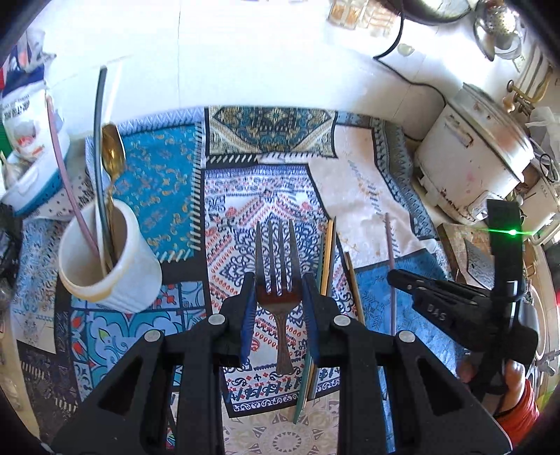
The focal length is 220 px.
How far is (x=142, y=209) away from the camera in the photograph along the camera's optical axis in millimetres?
248

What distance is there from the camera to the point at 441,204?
14.21 inches

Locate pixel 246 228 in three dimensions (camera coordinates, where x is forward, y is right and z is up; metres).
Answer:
(0.266, -0.043, -0.004)

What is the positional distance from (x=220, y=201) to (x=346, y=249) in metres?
0.180

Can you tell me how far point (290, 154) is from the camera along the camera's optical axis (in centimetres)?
35.3

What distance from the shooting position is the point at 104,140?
11.7 cm

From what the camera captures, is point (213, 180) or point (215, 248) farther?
point (213, 180)

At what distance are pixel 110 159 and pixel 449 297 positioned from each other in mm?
275

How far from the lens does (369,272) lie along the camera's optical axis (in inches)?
10.51

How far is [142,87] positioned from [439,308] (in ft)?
1.469

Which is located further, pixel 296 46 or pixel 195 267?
pixel 296 46

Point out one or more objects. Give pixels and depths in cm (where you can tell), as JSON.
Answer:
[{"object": "blue-and-white basket", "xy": [32, 175]}, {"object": "gold spoon", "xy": [112, 154], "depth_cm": 12.2}, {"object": "white rice cooker", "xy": [471, 157]}, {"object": "white cup", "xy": [105, 259], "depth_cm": 14.9}, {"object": "steel fork", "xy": [280, 302], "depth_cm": 11.4}]

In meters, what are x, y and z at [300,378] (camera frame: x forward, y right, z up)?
(0.182, 0.021, -0.159)

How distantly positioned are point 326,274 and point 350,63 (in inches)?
13.67

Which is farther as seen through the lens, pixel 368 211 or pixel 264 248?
pixel 368 211

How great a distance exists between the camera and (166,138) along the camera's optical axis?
12.60 inches

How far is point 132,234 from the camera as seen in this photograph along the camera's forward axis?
0.137 m

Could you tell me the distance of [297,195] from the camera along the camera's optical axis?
0.312 meters
